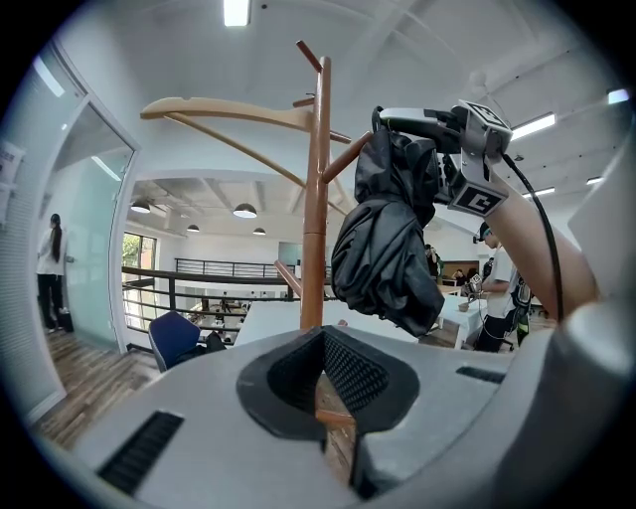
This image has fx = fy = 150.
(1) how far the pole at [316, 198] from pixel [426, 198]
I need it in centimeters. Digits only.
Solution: 13.8
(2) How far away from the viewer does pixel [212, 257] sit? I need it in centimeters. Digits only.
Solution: 522.7
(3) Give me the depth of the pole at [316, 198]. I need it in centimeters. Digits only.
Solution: 19.4
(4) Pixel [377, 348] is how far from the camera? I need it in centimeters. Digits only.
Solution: 7.2
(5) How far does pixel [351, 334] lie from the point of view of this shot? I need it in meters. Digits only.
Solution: 0.092
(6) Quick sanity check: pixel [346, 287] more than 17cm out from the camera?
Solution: no
